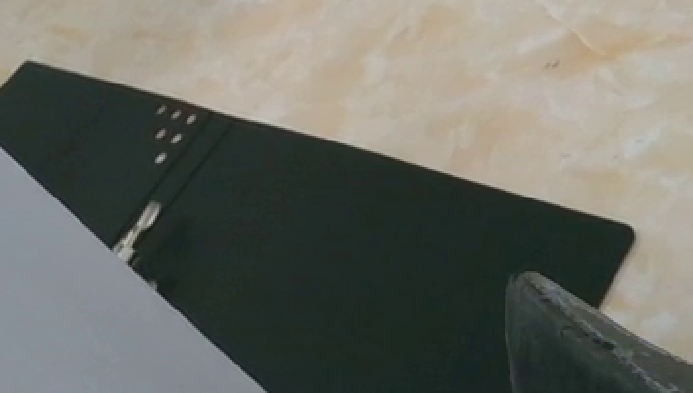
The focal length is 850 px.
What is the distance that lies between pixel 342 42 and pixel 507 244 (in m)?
0.181

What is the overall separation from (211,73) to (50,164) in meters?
0.120

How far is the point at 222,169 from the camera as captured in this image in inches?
17.81

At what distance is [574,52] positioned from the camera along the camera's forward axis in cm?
39.2

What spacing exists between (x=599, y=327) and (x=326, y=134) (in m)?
0.321

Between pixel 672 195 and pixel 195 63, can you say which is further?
pixel 195 63

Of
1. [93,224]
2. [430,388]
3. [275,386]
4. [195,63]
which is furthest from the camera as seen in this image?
[195,63]

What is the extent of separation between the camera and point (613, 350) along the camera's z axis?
4.29 inches

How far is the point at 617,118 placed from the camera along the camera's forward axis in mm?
359

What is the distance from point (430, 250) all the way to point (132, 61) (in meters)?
0.297

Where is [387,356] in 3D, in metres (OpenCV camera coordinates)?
(0.016, 0.063, 0.337)

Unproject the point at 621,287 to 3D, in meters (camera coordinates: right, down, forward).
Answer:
(0.099, 0.033, 0.311)

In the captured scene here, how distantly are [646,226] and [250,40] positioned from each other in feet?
0.923

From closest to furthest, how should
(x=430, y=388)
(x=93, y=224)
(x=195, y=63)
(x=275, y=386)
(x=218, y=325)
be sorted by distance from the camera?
1. (x=430, y=388)
2. (x=275, y=386)
3. (x=218, y=325)
4. (x=93, y=224)
5. (x=195, y=63)

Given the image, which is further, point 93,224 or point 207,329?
point 93,224

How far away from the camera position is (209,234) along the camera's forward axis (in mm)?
425

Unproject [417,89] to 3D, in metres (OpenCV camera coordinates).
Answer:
(0.035, -0.053, 0.423)

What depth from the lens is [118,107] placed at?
53.7 centimetres

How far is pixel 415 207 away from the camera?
1.235 ft

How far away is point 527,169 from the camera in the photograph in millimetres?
363

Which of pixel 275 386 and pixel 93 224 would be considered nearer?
pixel 275 386

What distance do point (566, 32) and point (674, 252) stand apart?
0.440 ft

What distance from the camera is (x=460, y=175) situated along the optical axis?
1.238 ft
